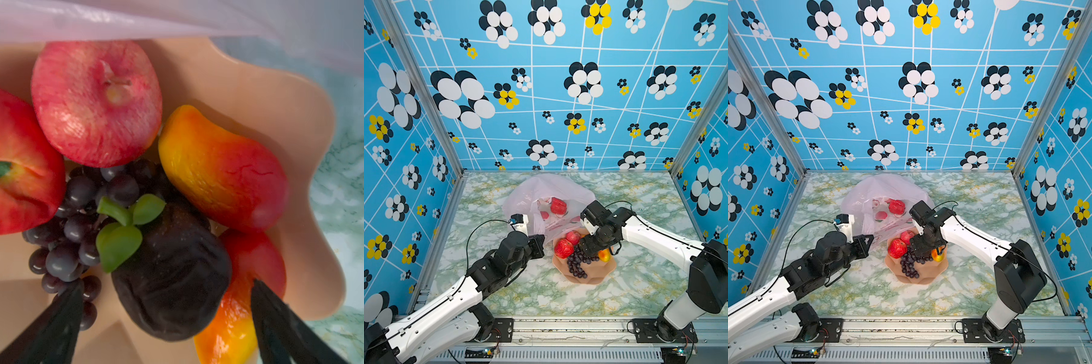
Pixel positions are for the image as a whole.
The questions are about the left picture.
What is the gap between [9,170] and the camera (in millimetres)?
82

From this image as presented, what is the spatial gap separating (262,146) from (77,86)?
8.9cm

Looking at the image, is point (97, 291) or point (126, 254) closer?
point (126, 254)

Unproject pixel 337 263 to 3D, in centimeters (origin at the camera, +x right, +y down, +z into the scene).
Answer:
(8.1, 4.1, 11.6)

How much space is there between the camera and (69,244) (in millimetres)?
122

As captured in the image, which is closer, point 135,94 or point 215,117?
point 135,94

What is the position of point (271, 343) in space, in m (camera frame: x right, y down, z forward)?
(0.034, 0.059, 0.083)

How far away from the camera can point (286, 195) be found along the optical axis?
0.349 feet

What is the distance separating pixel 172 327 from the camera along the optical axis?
0.088 meters

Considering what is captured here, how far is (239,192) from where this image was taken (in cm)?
10.2

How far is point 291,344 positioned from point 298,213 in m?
0.068

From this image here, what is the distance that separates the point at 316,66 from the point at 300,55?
0.047 feet

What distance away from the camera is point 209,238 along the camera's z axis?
0.095 m

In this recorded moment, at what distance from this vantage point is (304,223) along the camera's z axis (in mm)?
121

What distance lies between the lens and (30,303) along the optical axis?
150 millimetres

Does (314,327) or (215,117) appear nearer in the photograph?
(215,117)

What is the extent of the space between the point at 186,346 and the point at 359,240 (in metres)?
0.166
